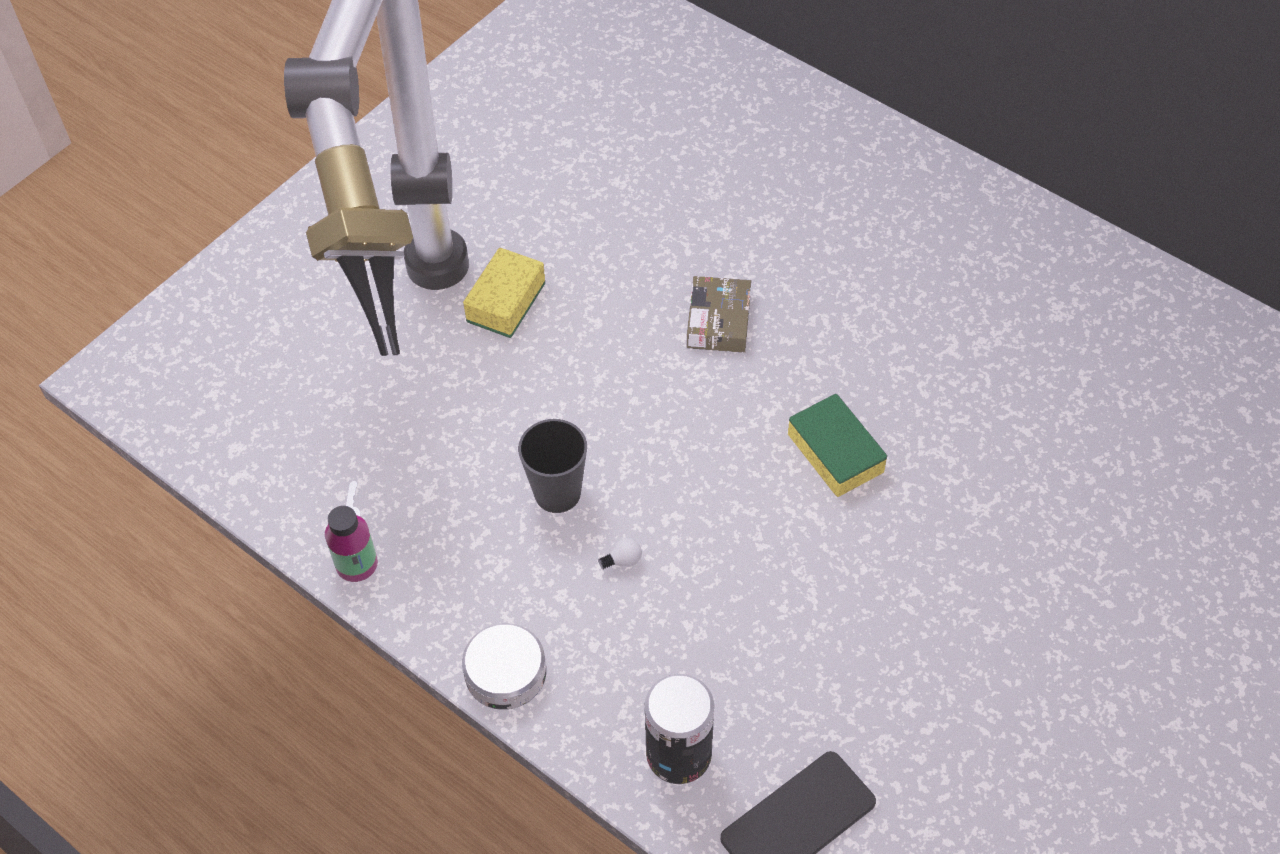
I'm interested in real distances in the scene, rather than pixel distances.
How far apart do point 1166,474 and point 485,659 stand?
0.78 meters

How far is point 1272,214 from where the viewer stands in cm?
185.5

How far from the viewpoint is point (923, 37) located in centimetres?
202.1

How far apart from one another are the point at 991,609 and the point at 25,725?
1505 millimetres

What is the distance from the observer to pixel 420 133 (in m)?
1.80

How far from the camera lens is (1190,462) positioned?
1.83 meters

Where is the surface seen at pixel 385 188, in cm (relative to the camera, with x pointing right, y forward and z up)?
(-32.3, 208.0, 30.3)

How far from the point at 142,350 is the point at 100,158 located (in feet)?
4.30

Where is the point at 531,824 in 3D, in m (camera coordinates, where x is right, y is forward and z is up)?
(-0.156, 2.361, -0.573)

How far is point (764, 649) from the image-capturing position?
1711 mm

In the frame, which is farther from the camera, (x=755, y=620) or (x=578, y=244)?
(x=578, y=244)

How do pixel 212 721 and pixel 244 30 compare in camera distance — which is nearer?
pixel 212 721

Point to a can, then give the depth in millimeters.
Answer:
(679, 728), 1532 millimeters

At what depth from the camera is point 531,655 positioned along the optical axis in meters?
1.67

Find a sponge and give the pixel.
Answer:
(837, 445)

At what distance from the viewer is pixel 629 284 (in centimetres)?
198.7

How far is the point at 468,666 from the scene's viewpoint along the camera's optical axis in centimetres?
166.7

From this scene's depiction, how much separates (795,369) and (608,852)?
82.7cm

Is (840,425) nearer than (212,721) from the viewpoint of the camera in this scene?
Yes
